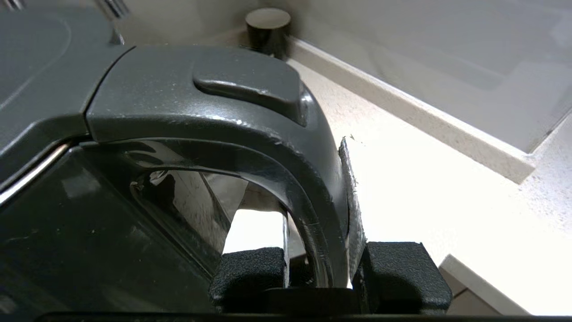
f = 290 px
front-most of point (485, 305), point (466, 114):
point (485, 305)
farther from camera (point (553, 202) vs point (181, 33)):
point (181, 33)
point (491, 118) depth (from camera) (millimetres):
431
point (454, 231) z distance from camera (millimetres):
404
